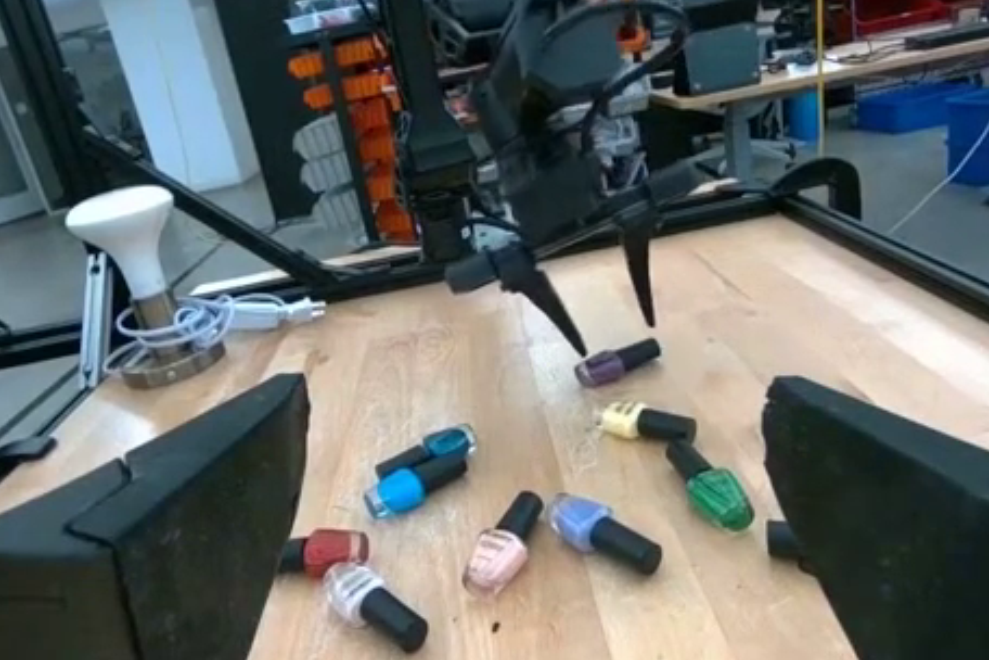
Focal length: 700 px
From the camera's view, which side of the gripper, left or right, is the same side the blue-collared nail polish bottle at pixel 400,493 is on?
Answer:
left
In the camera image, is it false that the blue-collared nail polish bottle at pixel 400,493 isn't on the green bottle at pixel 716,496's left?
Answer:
yes
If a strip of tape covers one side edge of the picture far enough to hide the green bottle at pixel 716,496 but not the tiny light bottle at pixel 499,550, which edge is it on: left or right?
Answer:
right
